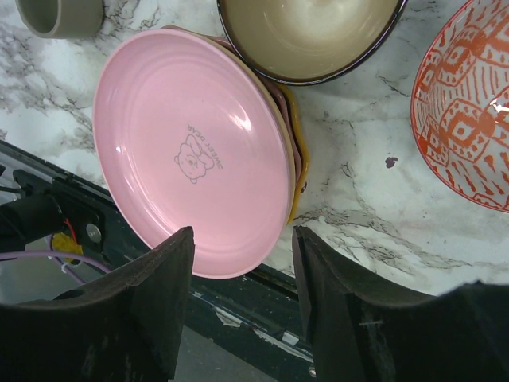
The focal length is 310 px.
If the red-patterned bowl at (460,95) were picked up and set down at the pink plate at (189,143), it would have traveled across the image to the left.
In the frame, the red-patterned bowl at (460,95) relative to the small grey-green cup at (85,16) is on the right.
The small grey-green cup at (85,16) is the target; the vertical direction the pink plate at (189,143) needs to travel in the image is up.
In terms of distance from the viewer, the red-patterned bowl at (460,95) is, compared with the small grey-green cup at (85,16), closer.
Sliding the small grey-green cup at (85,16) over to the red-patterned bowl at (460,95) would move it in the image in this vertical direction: down.
